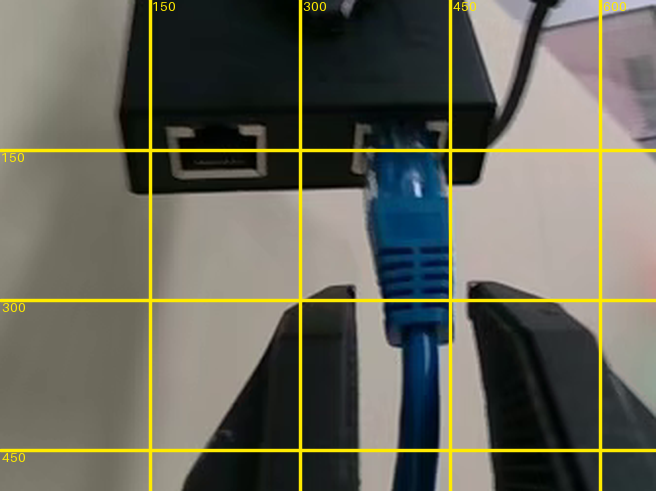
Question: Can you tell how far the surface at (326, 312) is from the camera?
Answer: 8.9 cm.

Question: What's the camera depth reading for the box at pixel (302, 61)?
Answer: 12.9 cm.

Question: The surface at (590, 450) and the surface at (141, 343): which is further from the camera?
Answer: The surface at (141, 343).

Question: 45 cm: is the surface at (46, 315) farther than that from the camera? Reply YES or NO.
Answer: NO.

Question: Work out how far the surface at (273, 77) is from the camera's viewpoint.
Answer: 12.7 cm.

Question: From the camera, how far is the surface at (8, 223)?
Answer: 25.0 cm.

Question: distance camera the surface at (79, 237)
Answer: 26.6 cm.

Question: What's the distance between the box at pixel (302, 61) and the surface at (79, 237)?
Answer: 16.2 cm.

